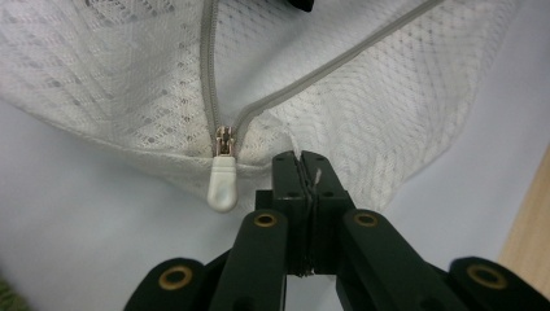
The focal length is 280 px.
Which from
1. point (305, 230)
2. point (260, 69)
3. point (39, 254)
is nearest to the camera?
point (305, 230)

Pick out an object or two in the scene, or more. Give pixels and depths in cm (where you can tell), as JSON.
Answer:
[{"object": "white mesh laundry bag", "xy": [362, 110]}, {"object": "zipper slider", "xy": [222, 140], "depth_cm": 11.5}]

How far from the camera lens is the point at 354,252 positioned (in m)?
0.060

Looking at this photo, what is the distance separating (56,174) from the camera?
0.127 metres

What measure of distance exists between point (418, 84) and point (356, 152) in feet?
0.229

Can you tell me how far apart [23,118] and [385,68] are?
7.51 inches

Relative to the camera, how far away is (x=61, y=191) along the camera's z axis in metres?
0.125

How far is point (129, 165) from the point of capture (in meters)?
0.113

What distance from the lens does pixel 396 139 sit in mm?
150

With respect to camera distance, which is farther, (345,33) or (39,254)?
(345,33)

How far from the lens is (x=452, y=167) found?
0.155 m

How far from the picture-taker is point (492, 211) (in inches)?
5.88

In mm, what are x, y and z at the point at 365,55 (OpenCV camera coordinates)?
(55, -62, 171)

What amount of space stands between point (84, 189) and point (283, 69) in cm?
11.7

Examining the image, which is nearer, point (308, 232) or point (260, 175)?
point (308, 232)

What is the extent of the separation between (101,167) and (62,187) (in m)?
0.025

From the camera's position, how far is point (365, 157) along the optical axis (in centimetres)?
13.9

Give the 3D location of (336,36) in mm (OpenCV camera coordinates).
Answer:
(38, -73, 172)
